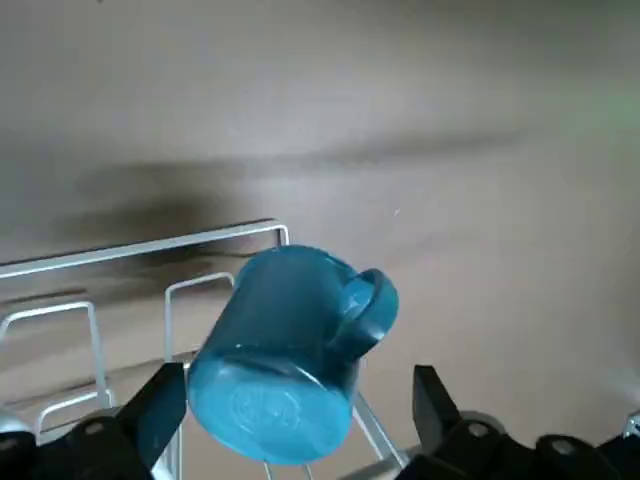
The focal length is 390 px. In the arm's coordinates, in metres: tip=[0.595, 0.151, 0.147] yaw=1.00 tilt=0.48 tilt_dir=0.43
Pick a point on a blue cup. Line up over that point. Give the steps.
Blue cup: pixel (274, 369)
Going straight down, the gripper lands at: (301, 371)
Gap right in the image ≈ -0.015 m
Gap up in the image ≈ 0.016 m
Image right, in the arm's axes = (cos(yaw), sin(yaw)) = (cos(1.00), sin(1.00)) = (0.540, 0.841)
Image up, in the arm's axes = (-sin(yaw), cos(yaw)) = (-0.841, 0.540)
Move = gap right * image right + gap up * image up = -0.015 * (0.540, 0.841) + 0.016 * (-0.841, 0.540) = (-0.022, -0.004) m
Target = tip + move = (0.595, 0.151) + (-0.022, -0.004) = (0.573, 0.147) m
Distance to move = sqrt((-0.022)^2 + (-0.004)^2) = 0.022 m
Lined up already (within 0.02 m)? 0.022 >= 0.02, so no
